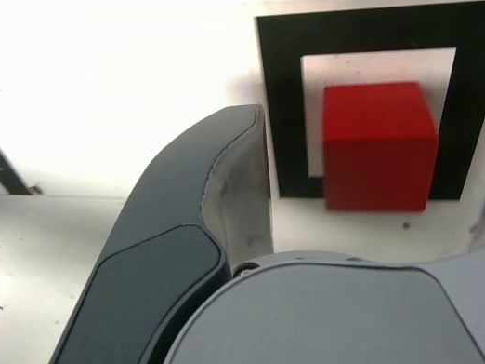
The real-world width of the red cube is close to 4.0 cm.
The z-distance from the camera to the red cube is 13.2 cm.
